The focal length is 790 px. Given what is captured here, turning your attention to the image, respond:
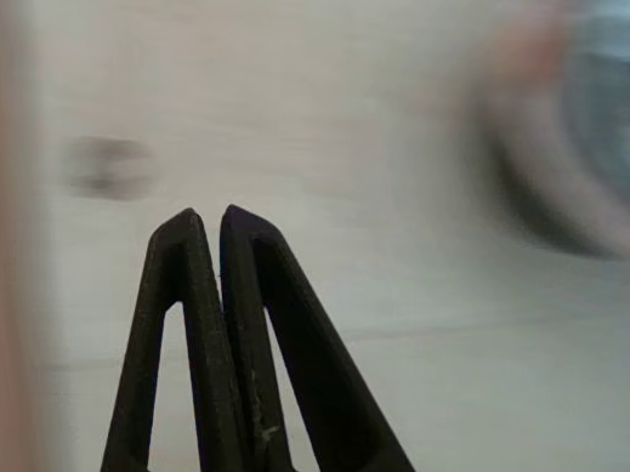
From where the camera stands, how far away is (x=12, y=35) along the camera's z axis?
736 mm

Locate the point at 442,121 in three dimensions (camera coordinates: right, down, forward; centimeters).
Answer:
(11.0, -10.3, 75.8)

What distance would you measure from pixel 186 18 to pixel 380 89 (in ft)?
0.638

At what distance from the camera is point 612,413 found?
744 millimetres

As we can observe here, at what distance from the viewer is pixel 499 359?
0.741 m

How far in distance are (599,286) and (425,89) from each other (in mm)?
232

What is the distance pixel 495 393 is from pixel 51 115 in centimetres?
48.3

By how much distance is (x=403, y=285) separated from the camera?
2.434 ft

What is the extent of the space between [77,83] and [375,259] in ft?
1.076

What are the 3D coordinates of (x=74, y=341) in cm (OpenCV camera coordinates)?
(-22.7, 10.0, 71.5)

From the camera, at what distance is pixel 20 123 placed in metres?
0.725

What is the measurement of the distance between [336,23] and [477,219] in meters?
0.221

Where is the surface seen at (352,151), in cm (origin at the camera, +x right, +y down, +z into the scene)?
(3.0, -7.8, 75.1)

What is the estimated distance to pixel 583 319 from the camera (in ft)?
2.459

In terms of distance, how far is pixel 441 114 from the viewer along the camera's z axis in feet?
2.489

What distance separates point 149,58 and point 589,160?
1.400 ft

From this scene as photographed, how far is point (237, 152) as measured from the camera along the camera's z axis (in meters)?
0.743

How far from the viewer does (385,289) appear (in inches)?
29.14
